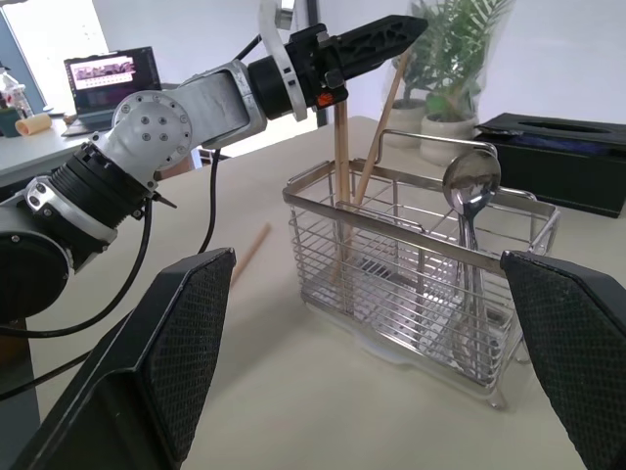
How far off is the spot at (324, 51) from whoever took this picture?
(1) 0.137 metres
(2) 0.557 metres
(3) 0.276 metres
(3)
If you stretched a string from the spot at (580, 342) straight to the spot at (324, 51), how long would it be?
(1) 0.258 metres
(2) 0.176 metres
(1)
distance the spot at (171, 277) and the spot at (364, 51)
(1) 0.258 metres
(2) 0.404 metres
(1)
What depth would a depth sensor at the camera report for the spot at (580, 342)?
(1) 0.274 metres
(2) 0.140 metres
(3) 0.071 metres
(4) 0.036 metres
(3)
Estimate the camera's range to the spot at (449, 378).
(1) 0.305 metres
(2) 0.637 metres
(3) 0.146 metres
(1)
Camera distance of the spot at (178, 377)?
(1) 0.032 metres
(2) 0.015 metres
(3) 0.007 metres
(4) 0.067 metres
(4)
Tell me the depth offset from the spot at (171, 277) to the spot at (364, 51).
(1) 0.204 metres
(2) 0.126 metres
(1)
